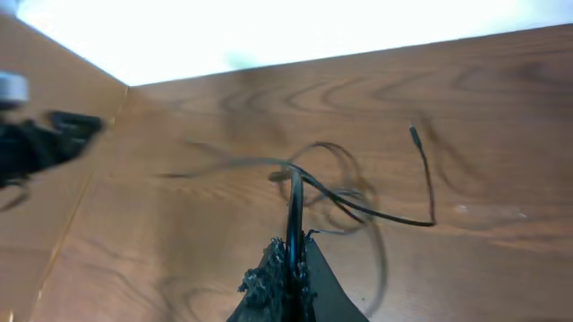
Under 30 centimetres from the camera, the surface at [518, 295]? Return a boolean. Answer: False
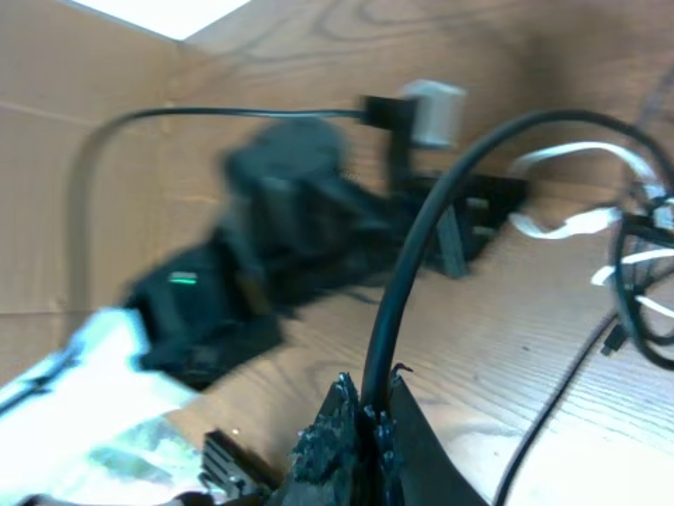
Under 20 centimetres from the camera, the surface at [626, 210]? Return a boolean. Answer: False
